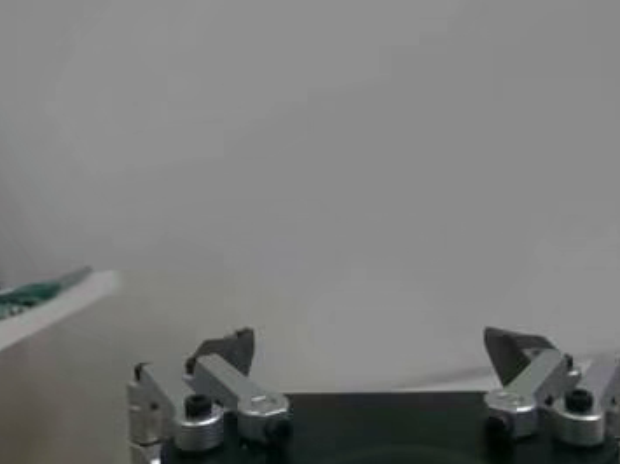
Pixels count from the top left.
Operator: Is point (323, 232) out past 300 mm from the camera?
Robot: Yep.
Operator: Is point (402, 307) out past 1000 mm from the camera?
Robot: Nope.
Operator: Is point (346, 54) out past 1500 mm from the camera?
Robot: Nope.
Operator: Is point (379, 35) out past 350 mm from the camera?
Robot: Yep.
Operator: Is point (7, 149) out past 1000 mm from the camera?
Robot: Nope.
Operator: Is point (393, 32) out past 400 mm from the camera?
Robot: Yep.
